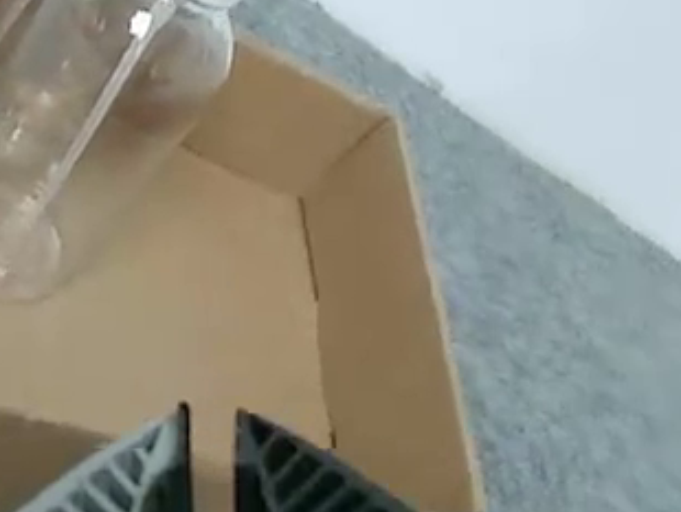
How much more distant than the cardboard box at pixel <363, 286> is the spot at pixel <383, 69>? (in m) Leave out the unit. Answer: 0.190
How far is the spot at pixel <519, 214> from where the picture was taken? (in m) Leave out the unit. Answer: 0.563
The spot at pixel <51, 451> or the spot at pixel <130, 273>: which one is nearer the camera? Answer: spot at pixel <51, 451>
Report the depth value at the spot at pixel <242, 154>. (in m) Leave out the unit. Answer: 0.421
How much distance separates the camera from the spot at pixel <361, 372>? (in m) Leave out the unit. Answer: 0.370
